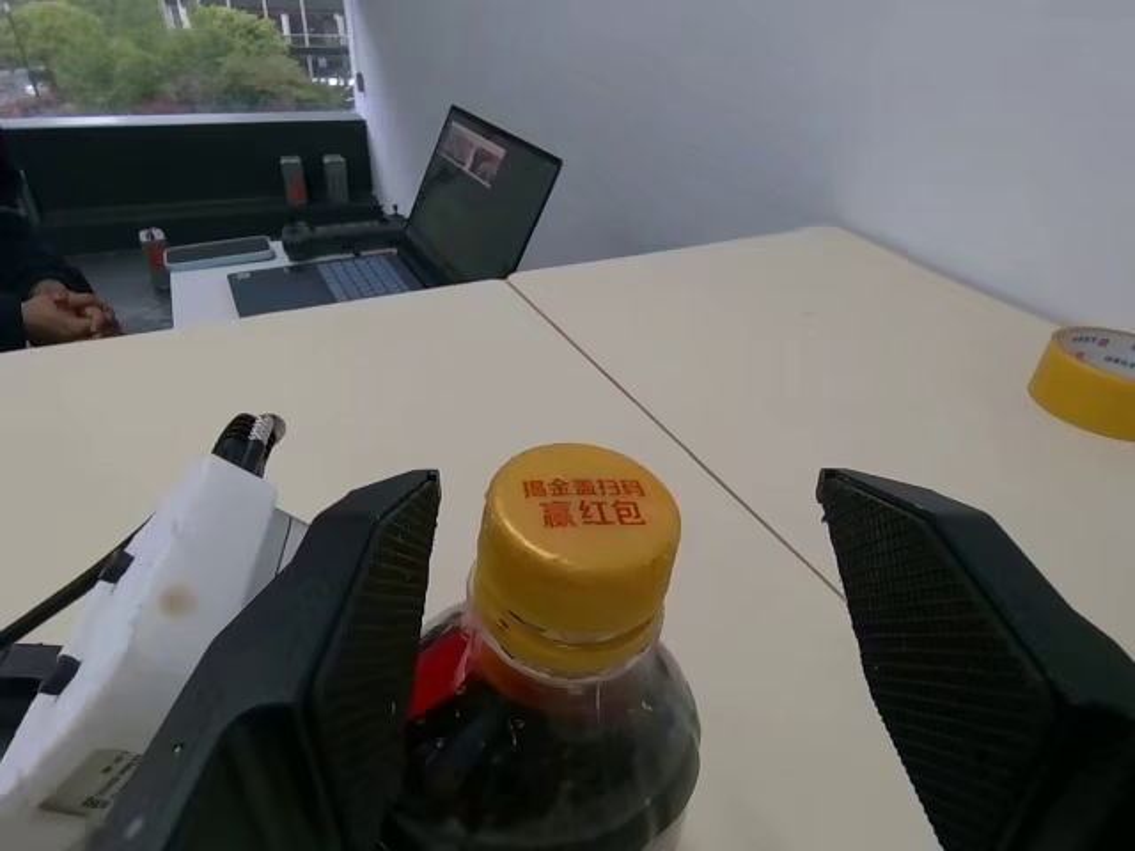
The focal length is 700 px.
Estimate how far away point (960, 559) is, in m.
0.07
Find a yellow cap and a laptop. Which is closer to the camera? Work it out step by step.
Yellow cap: at (580, 527), depth ≈ 9.1 cm
Laptop: at (486, 185), depth ≈ 89.5 cm
Comparison: 9.1 < 89.5
Answer: yellow cap
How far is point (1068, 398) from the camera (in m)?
0.47
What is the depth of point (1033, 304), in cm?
61.7
